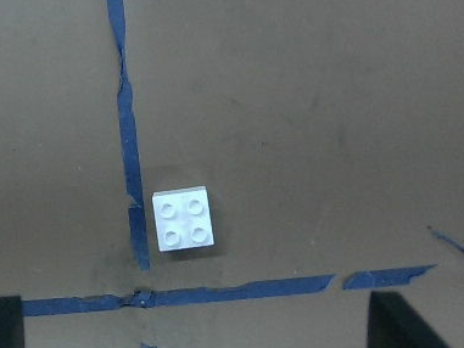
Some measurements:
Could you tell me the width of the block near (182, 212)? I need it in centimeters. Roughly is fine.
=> 3 centimeters.
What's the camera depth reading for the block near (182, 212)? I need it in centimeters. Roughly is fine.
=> 32 centimeters.
